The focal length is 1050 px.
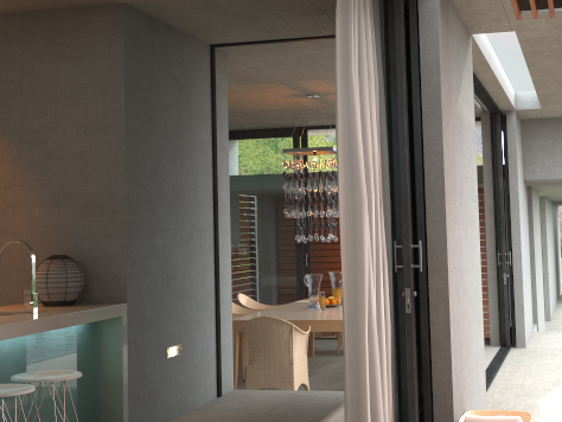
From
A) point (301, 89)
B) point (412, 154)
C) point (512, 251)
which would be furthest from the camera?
point (512, 251)

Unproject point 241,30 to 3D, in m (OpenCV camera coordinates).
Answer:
(-0.31, -1.43, 8.24)

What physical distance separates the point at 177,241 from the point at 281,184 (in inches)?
325

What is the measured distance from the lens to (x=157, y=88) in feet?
25.2

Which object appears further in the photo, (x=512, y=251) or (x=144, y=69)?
(x=512, y=251)

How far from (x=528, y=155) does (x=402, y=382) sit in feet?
32.6

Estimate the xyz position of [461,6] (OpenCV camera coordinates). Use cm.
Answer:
(132, -149, 754)

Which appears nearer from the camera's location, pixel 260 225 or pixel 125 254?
pixel 125 254

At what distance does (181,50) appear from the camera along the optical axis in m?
8.20

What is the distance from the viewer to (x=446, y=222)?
257 inches

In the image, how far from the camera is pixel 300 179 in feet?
40.7

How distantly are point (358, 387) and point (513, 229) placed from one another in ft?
29.8

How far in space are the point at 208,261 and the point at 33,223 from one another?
1778mm

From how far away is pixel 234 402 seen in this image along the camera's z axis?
851 centimetres

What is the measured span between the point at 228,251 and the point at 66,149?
230 cm

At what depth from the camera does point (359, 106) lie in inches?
238

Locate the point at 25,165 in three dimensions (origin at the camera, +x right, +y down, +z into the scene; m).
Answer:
(-1.79, -0.32, 7.34)

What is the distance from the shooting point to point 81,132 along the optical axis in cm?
722

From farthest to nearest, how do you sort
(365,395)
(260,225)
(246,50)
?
(260,225) > (246,50) > (365,395)

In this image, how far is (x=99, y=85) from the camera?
719cm

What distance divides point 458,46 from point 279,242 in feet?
29.0

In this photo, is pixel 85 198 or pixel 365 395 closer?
pixel 365 395

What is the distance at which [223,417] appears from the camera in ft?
25.7
